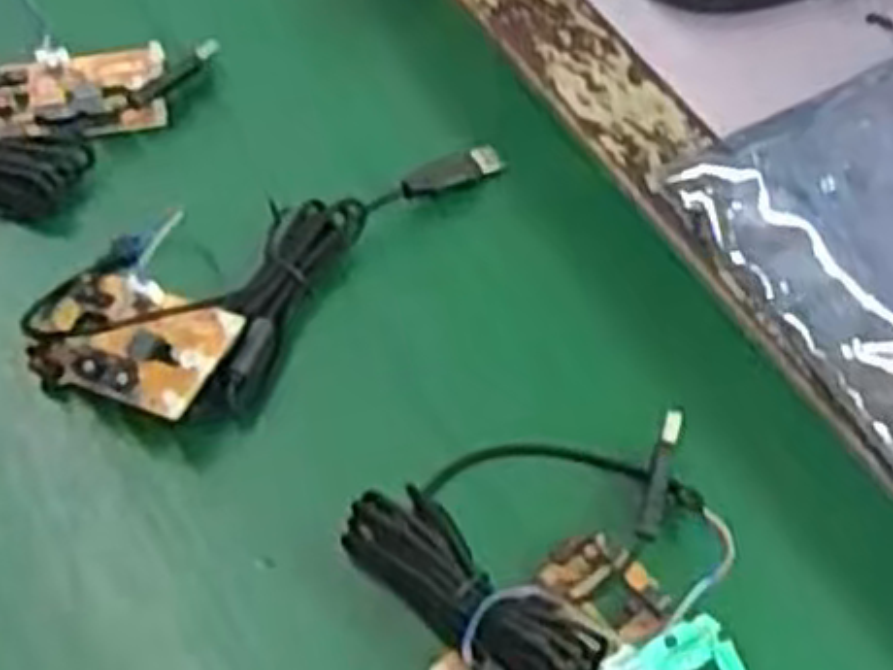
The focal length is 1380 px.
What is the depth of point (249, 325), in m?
0.533
